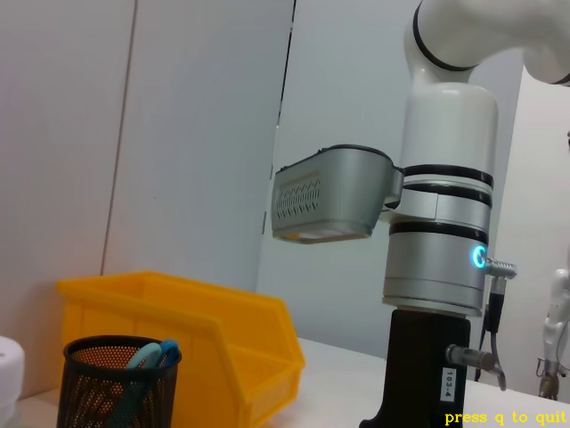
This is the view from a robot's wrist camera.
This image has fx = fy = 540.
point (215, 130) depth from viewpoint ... 785mm
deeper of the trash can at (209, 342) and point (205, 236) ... point (205, 236)
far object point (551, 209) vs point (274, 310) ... point (551, 209)
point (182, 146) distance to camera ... 717mm
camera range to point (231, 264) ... 890mm
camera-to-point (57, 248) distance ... 551mm
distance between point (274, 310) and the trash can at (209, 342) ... 127mm
